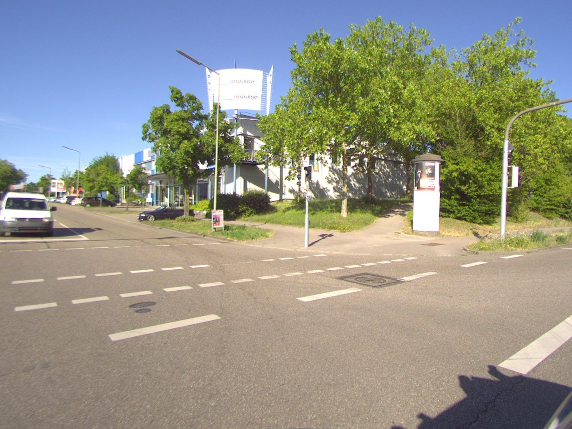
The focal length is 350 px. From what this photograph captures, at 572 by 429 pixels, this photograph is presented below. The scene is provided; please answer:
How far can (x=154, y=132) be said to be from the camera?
2619cm

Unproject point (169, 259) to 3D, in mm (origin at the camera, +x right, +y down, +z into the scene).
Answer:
(-3308, 1223, 10350)

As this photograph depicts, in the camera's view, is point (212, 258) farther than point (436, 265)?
Yes

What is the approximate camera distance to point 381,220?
969 inches

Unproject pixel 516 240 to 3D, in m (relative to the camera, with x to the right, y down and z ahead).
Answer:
(9.12, 0.97, 13.58)

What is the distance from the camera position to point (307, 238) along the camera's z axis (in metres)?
16.6

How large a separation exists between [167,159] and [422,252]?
17.7 m

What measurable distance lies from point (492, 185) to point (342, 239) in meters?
12.9

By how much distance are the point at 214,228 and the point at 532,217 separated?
81.1 ft

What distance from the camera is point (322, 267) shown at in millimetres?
9313

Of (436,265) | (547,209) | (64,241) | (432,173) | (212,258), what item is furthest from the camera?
(547,209)

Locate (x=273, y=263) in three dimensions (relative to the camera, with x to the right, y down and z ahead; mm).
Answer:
(-335, 1297, 9838)

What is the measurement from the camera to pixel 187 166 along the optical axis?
2400cm

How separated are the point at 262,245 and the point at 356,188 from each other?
126ft

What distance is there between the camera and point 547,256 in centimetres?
1152

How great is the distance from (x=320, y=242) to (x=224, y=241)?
171 inches

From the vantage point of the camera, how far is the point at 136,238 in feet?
52.5

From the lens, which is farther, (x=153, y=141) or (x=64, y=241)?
(x=153, y=141)

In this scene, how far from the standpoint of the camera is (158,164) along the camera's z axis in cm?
2739

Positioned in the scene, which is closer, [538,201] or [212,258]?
[212,258]

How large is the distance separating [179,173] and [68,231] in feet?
26.4

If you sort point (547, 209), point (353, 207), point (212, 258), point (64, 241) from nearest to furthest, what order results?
point (212, 258) → point (64, 241) → point (353, 207) → point (547, 209)

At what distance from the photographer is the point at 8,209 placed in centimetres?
1502
